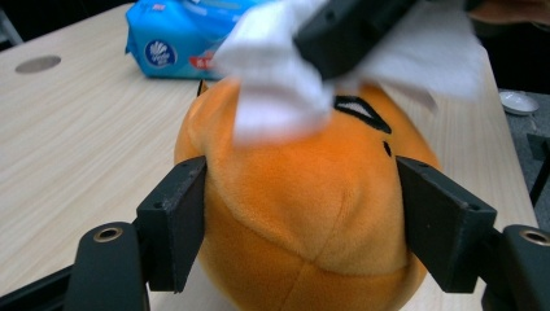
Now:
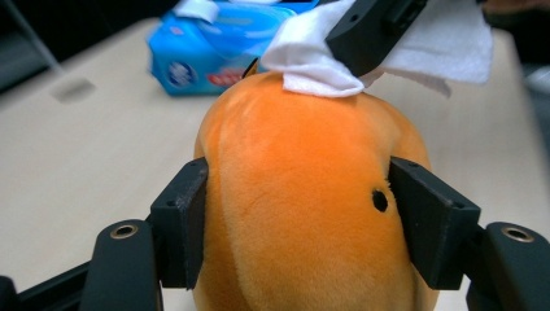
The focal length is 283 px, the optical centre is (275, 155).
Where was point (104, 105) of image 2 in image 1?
[72, 81]
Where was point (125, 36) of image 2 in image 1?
[101, 15]
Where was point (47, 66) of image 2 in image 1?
[10, 44]
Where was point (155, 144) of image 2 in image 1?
[126, 124]
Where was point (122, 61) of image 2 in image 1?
[96, 39]
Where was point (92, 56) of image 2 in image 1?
[63, 31]
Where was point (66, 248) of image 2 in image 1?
[12, 229]
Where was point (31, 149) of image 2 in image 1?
out of view
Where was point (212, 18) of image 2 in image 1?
out of view
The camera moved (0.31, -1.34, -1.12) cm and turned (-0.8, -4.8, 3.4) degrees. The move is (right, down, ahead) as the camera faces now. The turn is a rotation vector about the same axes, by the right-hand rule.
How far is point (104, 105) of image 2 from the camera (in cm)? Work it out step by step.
Match in image 1: (72, 81)
Lens distortion: small
Without the rotation = (72, 81) rotated by (0.8, 4.8, -3.4) degrees = (102, 92)
Shift in y = 92 - 105 = -13 px
Pixels from centre = 92 - 155 = -63 px
Depth = (focal length * move down - pixels from centre * move ahead) / shift = (283 * (-1.34) - (-63) * (-1.12)) / (-13) = (-379.22 - 70.56) / (-13) = -449.78 / (-13) = 34.6 cm
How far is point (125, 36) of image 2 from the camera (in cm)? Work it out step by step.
Match in image 1: (101, 15)
Lens distortion: small
Without the rotation = (101, 15) rotated by (0.8, 4.8, -3.4) degrees = (124, 26)
Shift in y = 26 - 36 = -10 px
Pixels from centre = 26 - 155 = -129 px
Depth = (focal length * move down - pixels from centre * move ahead) / shift = (283 * (-1.34) - (-129) * (-1.12)) / (-10) = (-379.22 - 144.48) / (-10) = -523.7 / (-10) = 52.4 cm
